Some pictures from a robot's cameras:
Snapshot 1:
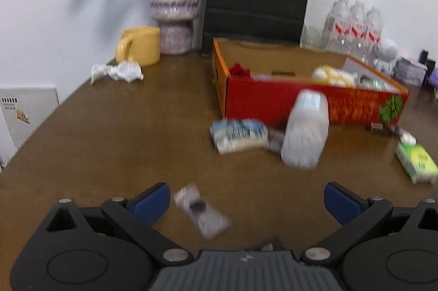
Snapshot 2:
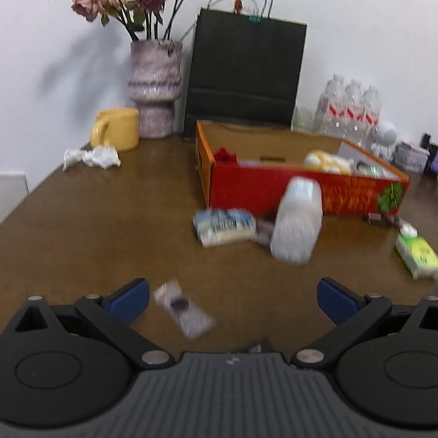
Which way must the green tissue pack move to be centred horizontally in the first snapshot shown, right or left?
left
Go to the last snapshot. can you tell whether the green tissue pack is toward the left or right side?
right
